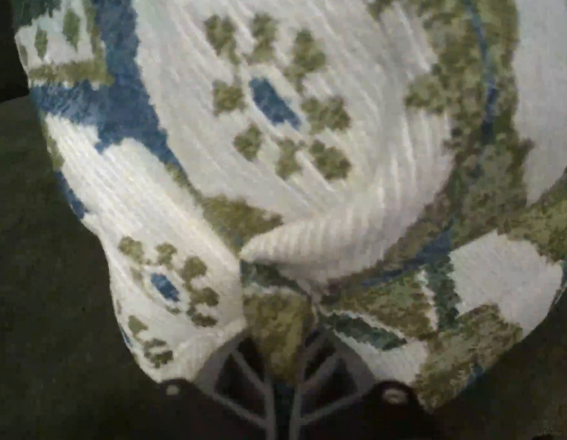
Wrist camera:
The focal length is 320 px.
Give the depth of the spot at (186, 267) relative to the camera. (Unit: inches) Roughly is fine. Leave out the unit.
3
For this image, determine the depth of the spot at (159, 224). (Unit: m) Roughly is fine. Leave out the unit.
0.08
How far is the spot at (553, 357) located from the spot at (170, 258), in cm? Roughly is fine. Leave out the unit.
22
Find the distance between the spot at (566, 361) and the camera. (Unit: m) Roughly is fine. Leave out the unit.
0.16
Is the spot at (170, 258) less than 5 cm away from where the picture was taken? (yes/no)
no
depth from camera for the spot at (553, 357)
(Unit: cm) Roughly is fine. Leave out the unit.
16
